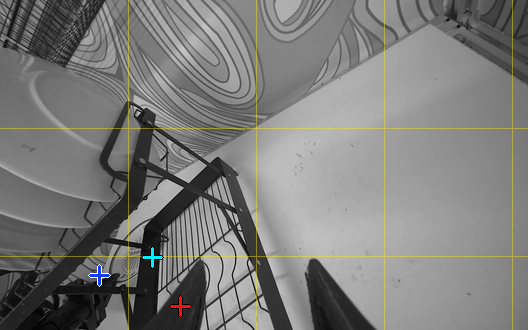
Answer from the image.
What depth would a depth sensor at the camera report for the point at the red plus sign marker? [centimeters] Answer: 6.4 centimeters
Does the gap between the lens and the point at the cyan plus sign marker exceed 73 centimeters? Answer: no
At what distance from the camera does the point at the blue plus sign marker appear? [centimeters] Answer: 71.4 centimeters
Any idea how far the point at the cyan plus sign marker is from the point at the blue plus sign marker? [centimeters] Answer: 47.2 centimeters
